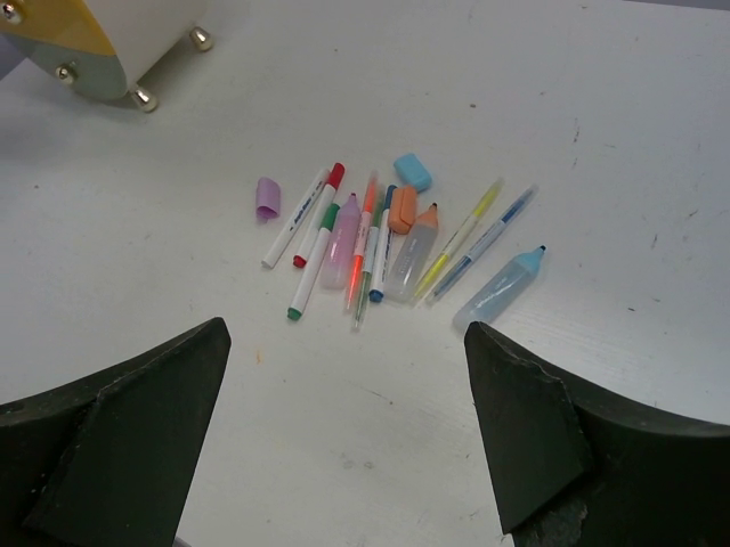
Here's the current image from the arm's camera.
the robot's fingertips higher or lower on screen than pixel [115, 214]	lower
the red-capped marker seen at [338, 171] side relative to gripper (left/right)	left
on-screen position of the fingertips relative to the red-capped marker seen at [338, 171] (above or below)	below
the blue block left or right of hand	right
